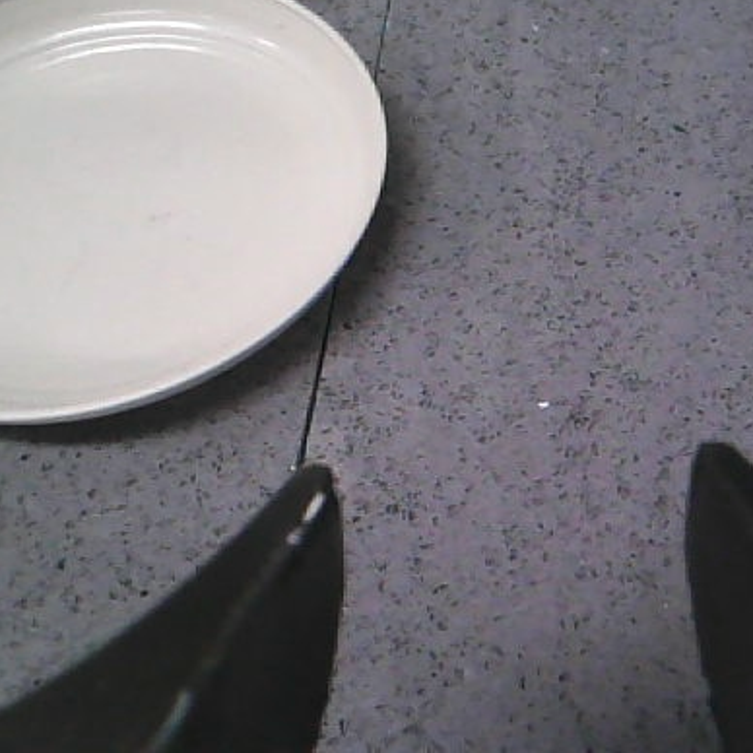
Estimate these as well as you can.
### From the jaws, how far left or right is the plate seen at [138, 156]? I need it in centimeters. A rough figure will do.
14 centimetres to the left

